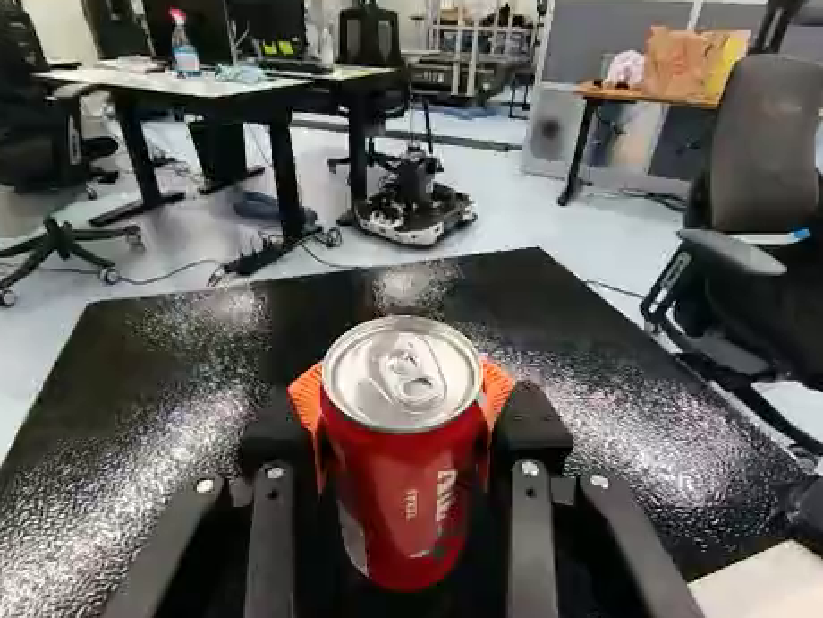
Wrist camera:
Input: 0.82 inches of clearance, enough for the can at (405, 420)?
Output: no
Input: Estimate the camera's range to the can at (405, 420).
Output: roughly 13 centimeters
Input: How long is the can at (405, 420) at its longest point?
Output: roughly 11 centimeters
